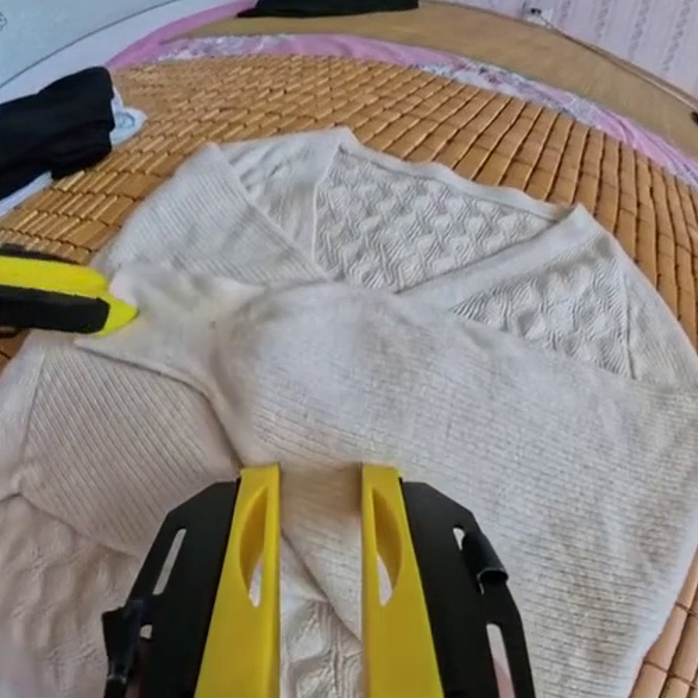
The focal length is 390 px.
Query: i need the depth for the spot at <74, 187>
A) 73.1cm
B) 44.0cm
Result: B) 44.0cm
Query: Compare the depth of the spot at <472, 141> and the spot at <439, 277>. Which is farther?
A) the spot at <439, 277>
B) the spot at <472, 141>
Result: B) the spot at <472, 141>
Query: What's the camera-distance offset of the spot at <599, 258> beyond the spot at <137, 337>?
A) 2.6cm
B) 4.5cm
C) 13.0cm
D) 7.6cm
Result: D) 7.6cm
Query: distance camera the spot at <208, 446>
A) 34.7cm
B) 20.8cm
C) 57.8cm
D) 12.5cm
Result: B) 20.8cm
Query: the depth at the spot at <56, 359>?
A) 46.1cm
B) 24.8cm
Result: B) 24.8cm
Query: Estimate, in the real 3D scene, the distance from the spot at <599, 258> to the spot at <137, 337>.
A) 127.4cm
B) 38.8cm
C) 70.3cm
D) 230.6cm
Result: B) 38.8cm
